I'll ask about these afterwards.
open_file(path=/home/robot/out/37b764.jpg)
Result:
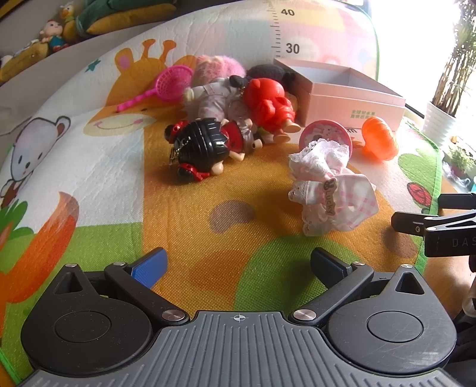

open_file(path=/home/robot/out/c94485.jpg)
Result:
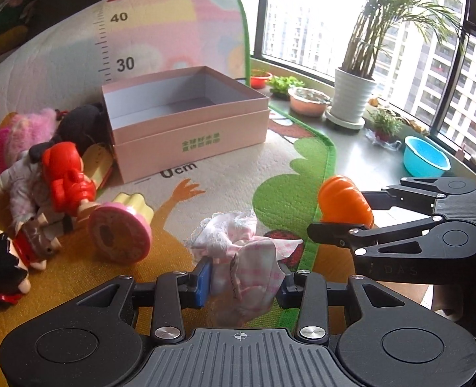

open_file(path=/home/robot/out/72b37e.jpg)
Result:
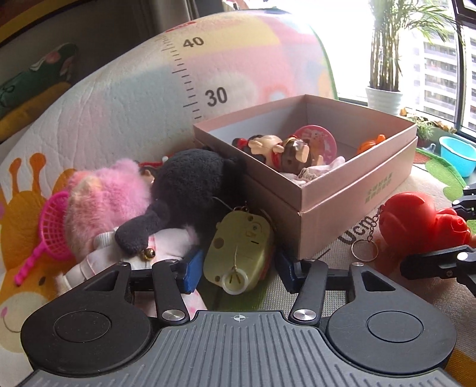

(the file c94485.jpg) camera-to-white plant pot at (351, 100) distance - 147.5 cm
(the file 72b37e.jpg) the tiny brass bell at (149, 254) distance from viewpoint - 12.2 cm
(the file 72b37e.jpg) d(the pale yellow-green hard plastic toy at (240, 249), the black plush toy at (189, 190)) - 5.7 cm
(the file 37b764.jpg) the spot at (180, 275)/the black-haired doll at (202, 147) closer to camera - The spot at (180, 275)
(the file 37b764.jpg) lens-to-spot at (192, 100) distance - 28.2 cm
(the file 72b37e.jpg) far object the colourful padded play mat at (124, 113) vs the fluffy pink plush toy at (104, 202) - The colourful padded play mat
